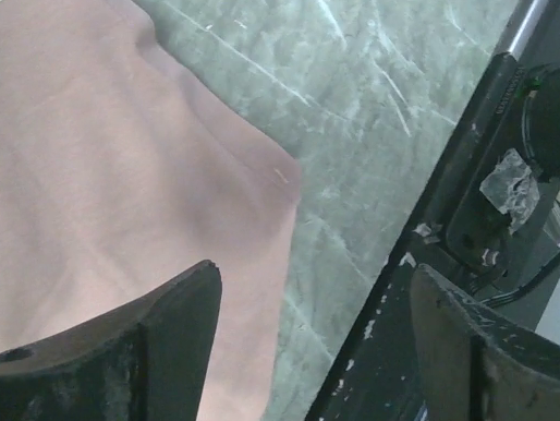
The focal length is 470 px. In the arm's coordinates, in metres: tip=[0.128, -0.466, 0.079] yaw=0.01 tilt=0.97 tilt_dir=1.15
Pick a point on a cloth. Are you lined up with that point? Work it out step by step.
Cloth: pixel (73, 173)
Where the gripper would land if it went straight down: (244, 249)
Gap right in the picture ≈ -0.065 m
Gap up in the picture ≈ 0.030 m
Picture right, in the arm's axes = (cos(yaw), sin(yaw)) = (cos(0.01), sin(0.01)) = (1.000, 0.010)
Picture up, in the arm's axes = (-sin(yaw), cos(yaw)) = (-0.010, 1.000)
Move = gap right · picture right + gap up · picture up = -0.065 · (1.000, 0.010) + 0.030 · (-0.010, 1.000) = (-0.065, 0.029) m
Goal = tip + move = (0.128, -0.466) + (-0.065, 0.029) = (0.063, -0.437) m
Distance to move = √((-0.065)² + 0.029²) = 0.071 m
Lined up (within 0.02 m)? 0.071 ≥ 0.02, so no
